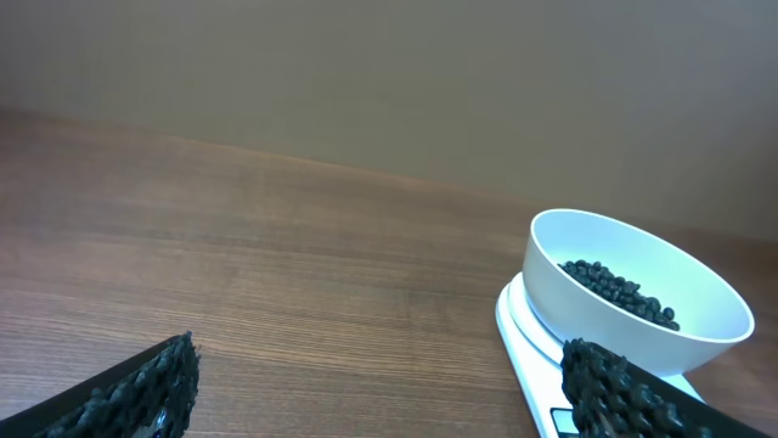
- tool tip to the white scale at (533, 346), distance please
[centimetres] No need to be exact. Number only.
= 26
- Should the end effector go left or right so it's aligned with the white bowl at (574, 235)?
= right
- how far ahead of the gripper tips is the white bowl along its axis
[centimetres] No need to be exact. Number only.
= 27
